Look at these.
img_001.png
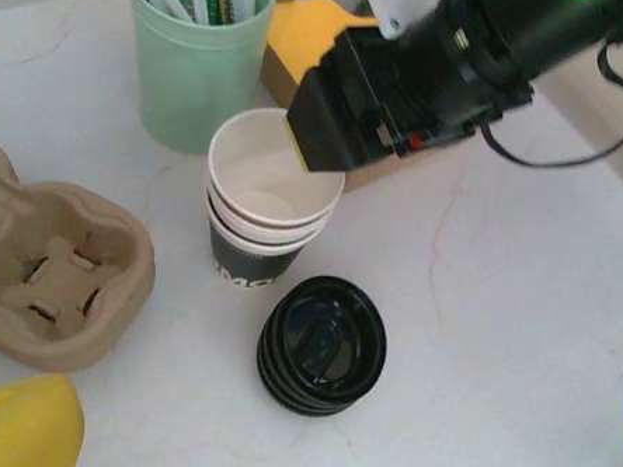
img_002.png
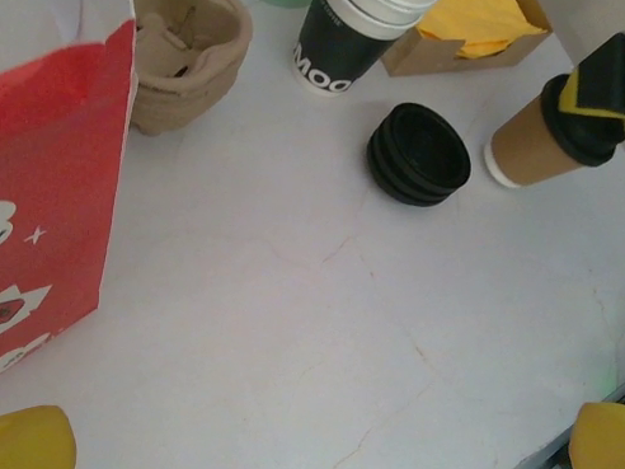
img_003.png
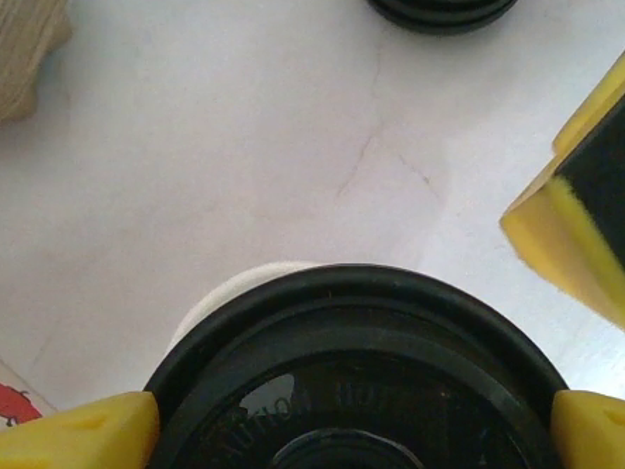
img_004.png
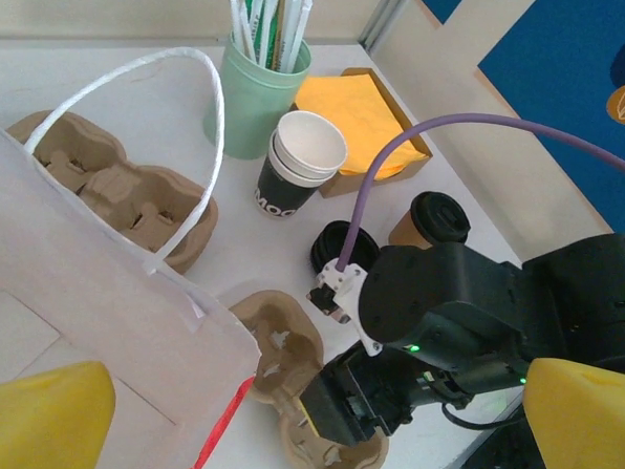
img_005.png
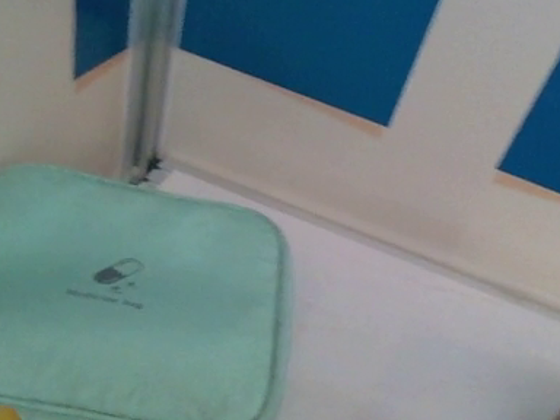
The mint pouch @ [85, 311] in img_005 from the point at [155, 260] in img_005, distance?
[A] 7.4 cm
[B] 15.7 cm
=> A
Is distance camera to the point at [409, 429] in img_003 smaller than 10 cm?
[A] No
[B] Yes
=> B
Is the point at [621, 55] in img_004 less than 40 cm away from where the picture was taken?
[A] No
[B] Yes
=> A
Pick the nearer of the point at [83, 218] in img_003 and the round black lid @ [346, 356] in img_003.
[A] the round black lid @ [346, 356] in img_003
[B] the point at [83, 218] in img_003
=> A
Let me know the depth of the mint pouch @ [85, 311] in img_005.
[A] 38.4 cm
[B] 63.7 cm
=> A
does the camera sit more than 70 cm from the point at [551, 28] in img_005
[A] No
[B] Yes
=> A
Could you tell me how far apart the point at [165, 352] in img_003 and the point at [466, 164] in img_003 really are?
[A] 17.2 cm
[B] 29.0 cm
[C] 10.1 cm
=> A
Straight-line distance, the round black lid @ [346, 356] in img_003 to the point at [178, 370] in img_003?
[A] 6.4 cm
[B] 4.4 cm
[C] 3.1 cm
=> C
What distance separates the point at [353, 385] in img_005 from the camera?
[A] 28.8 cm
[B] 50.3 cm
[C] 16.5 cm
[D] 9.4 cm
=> B
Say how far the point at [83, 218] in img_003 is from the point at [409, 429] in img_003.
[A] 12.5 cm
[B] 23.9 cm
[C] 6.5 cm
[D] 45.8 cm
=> B
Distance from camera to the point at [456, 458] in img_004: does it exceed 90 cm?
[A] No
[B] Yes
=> A
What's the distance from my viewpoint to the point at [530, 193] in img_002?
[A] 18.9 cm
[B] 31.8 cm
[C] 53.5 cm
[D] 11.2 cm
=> C
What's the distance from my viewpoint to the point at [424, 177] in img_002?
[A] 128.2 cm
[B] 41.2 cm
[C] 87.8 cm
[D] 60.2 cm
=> B
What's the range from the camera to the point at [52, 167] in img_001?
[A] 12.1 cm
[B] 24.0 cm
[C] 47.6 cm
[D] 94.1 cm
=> C
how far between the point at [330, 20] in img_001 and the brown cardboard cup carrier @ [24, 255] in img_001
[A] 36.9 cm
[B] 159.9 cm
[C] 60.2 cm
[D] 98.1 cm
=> A
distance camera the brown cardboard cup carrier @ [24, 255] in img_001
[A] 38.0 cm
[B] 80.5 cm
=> A
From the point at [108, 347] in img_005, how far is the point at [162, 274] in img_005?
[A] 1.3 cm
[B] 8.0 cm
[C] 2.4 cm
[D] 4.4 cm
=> B
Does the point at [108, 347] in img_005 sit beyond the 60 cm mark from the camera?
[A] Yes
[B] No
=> B
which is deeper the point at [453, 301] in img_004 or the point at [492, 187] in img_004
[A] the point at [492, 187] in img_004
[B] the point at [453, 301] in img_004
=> A
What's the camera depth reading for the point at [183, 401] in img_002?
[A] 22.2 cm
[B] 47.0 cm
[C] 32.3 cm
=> C
